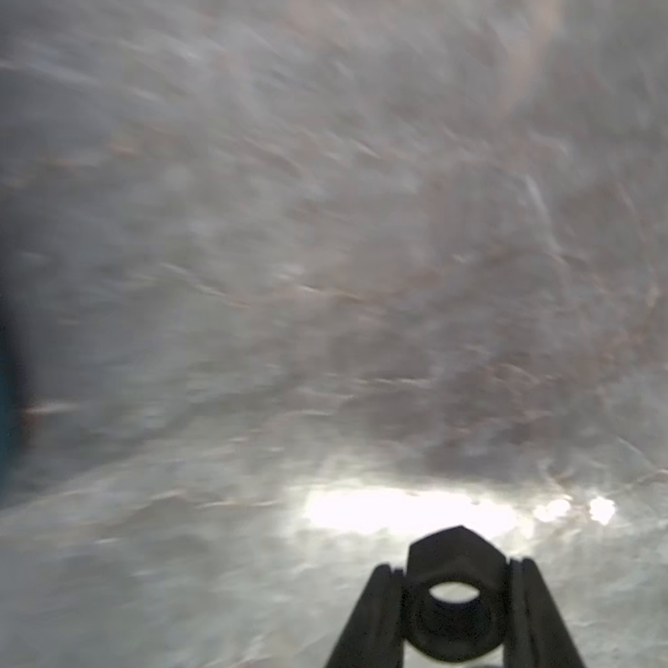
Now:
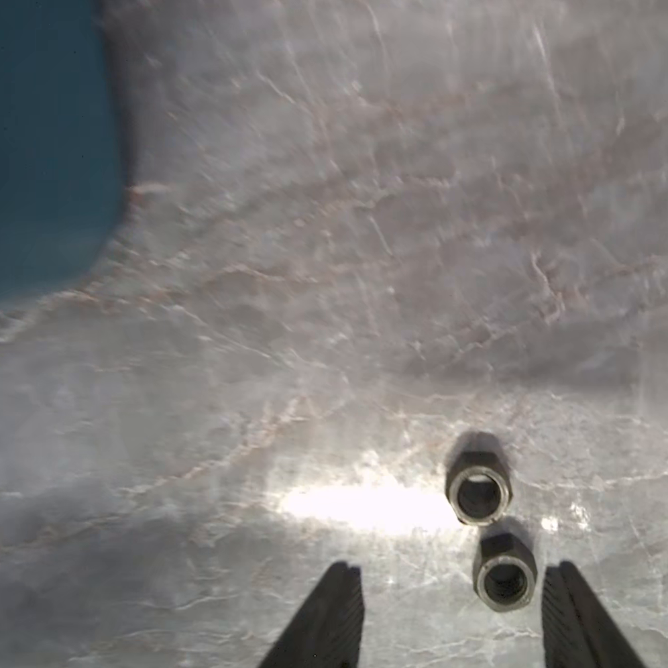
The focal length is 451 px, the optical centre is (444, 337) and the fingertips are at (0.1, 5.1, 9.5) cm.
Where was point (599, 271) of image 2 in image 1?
[631, 478]
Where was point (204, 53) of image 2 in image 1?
[95, 241]
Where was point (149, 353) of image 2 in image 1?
[81, 591]
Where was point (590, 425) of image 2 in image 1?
[623, 651]
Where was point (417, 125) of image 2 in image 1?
[379, 313]
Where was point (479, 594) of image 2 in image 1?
out of view
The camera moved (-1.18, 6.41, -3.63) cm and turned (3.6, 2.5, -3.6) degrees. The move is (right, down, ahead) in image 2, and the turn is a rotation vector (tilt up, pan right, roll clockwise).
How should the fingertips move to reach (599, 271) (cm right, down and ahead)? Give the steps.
Match in image 1: (631, 478)
Lens distortion: small
Corrected for the turn = (631, 478) rotated by (-3.6, -2.5, 3.6) degrees = (602, 518)
Disparity in y = 518 − 271 = 247 px
Pixels from centre = 518 − 337 = 181 px
Depth = (focal length × move down − pixels from centre × move ahead) / disparity = (451 × 6.41 − 181 × (-3.63)) / 247 = (2890.91 − (-657.03)) / 247 = 3547.94 / 247 = 14.4 cm
Right of the camera ≈ 4.9 cm
Down from the camera ≈ -1.9 cm
From the fingertips = (right, down, depth) − fingertips = (4.9, -1.9, 14.4) − (0.1, 5.1, 9.5) = (4.8, -7.0, 4.9) cm
Would closing now pinch that exact spot? no
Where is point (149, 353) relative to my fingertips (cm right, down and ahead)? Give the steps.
Match in image 1: (81, 591)
Lens distortion: small
Corrected for the turn = (81, 591) rotated by (-3.6, -2.5, 3.6) degrees = (15, 615)
Disparity in y = 615 − 353 = 262 px
Pixels from centre = 615 − 337 = 278 px
Depth = (focal length × move down − pixels from centre × move ahead) / disparity = (451 × 6.41 − 278 × (-3.63)) / 262 = (2890.91 − (-1009.14)) / 262 = 3900.05 / 262 = 14.9 cm
Right of the camera = (x − centre x) × depth / focal length = (149 − 444) × 14.9 / 451 = -9.7 cm
Down from the camera = (y − centre y) × depth / focal length = (353 − 337) × 14.9 / 451 = 0.5 cm
From the fingertips = (right, down, depth) − fingertips = (-9.7, 0.5, 14.9) − (0.1, 5.1, 9.5) = (-9.8, -4.6, 5.4) cm
Would closing now pinch that exact spot? no
